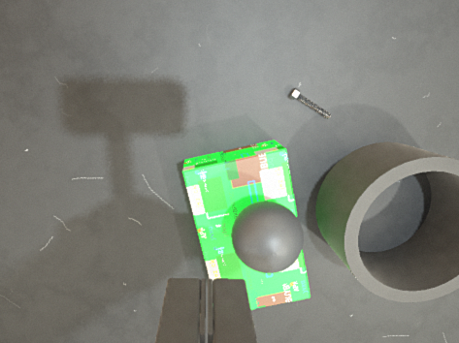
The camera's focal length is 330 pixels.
How far away does the box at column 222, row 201 sit from the point where this was shot?
[1] 19.9 centimeters
[2] 35.7 centimeters
[3] 6.2 centimeters
[4] 11.1 centimeters
Answer: [1] 19.9 centimeters
fingers to the roll of tape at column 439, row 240 how far
[1] 29.1 centimeters
[2] 6.9 centimeters
[3] 11.2 centimeters
[4] 18.0 centimeters
Answer: [4] 18.0 centimeters
In the direction the gripper is pointing, how far off is the bolt?
[1] 9.9 centimeters
[2] 20.7 centimeters
[3] 4.7 centimeters
[4] 2.2 centimeters
Answer: [1] 9.9 centimeters
sideways move needed to align with the box?
Answer: 0.9 centimeters right
What's the left-right separation from the fingertips to the bolt?
[1] 6.6 centimeters left
[2] 6.6 centimeters right
Answer: [2] 6.6 centimeters right
gap between jaw tips and the ball?
[1] 2.6 centimeters
[2] 4.5 centimeters
Answer: [2] 4.5 centimeters
Tell me the sideways distance I'd have to cover to line up with point column 420, row 282.
[1] 13.5 centimeters right
[2] 13.5 centimeters left
Answer: [1] 13.5 centimeters right
